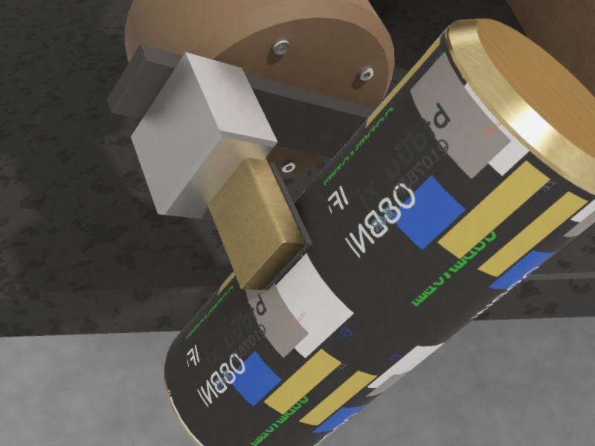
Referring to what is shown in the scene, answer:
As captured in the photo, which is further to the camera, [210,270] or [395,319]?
[210,270]

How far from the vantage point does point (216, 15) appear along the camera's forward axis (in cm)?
20.4

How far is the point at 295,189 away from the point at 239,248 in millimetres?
240

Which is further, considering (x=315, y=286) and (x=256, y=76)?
(x=256, y=76)

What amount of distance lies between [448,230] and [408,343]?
3.5 centimetres

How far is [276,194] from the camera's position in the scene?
183mm

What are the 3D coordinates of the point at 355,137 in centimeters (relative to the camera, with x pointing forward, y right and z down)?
(17.9, 1.4, -2.0)

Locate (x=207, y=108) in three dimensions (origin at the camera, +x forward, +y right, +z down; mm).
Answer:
(180, -21, -27)

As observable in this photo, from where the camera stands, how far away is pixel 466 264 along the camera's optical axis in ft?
0.53

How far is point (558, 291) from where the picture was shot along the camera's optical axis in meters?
0.36

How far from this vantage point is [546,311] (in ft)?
1.21

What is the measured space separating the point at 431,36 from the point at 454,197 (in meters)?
0.45

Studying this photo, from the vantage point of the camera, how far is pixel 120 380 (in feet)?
4.53

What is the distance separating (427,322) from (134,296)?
0.712 ft

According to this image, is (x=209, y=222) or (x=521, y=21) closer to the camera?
(x=209, y=222)

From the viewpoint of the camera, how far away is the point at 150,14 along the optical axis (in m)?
0.22

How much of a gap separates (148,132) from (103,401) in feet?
4.05

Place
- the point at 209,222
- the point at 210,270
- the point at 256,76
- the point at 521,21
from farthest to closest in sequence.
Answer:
1. the point at 521,21
2. the point at 209,222
3. the point at 210,270
4. the point at 256,76

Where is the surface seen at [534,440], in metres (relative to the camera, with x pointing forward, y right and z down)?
(1.234, 0.383, 0.352)

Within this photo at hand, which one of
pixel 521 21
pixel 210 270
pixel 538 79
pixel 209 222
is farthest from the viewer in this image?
pixel 521 21

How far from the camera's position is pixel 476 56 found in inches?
5.99

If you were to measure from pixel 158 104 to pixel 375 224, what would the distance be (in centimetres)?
6.9

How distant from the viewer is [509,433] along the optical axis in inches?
49.09
